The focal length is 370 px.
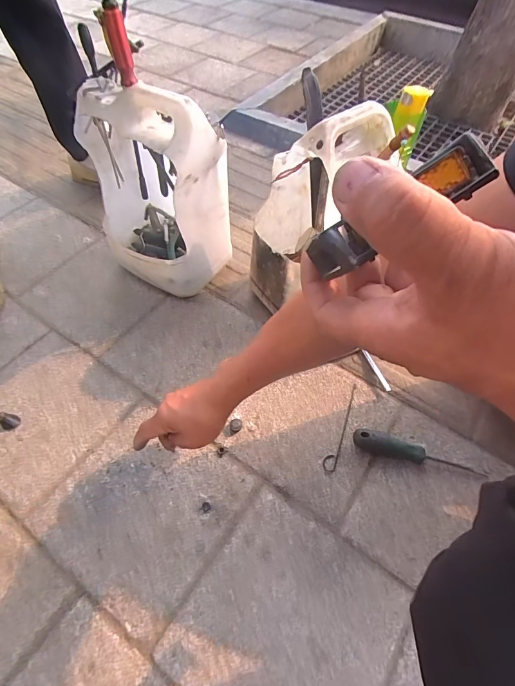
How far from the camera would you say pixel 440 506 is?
54.9 cm

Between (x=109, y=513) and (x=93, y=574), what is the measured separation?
0.075 m

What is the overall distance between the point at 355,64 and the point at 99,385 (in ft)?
5.326

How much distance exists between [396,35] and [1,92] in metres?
1.540

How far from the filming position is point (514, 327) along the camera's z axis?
134mm

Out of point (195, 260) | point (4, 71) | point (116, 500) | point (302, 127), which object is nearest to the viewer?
point (116, 500)

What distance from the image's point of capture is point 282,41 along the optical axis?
1.577 metres

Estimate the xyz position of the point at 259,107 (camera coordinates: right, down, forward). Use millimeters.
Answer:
(5, -730, 1156)

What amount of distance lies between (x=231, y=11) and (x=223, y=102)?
835 millimetres

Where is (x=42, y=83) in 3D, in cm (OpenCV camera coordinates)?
(-46.8, -56.5, 81.1)

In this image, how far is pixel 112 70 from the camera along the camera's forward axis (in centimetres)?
59.5

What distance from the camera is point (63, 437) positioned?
0.603m

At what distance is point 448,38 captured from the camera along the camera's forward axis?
1514 millimetres

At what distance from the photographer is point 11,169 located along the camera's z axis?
3.297 ft

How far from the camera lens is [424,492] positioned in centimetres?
56.0

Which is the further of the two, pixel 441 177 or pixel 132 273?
pixel 132 273

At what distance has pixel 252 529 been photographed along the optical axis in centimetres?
53.3

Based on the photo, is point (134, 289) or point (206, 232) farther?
point (134, 289)

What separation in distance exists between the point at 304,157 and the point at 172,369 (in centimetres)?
42.1

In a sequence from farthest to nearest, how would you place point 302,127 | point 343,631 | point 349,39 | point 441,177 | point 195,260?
point 349,39 > point 302,127 > point 195,260 > point 343,631 > point 441,177

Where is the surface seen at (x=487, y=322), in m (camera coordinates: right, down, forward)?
(0.085, -0.008, 0.138)

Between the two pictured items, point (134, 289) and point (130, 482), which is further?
point (134, 289)

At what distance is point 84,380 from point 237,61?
1415 millimetres
